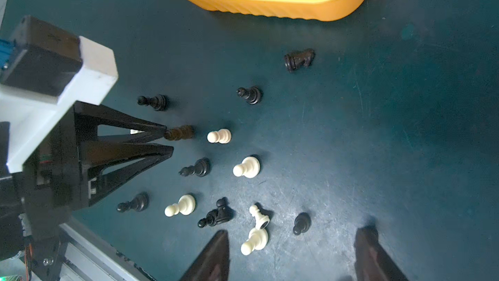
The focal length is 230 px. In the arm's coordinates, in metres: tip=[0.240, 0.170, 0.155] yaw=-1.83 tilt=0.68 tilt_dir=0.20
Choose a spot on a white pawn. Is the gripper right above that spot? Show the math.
White pawn: at (184, 208)
Spot straight below the gripper: (335, 188)
Offset right in the image ≈ -0.176 m
Offset up in the image ≈ -0.030 m
Image right, in the arm's axes = (cos(yaw), sin(yaw)) = (cos(-1.83), sin(-1.83)) = (-0.256, -0.967)
Image up, in the arm's axes = (-sin(yaw), cos(yaw)) = (0.967, -0.256)
Move = offset right × image right + offset up × image up = -0.176 × (-0.256, -0.967) + (-0.030) × (0.967, -0.256) = (0.016, 0.178) m
Goal = tip + move = (0.240, 0.170) + (0.016, 0.178) = (0.256, 0.348) m
Distance to move = √(0.016² + 0.178²) = 0.179 m
Lined up (within 0.02 m)? 0.179 ≥ 0.02, so no
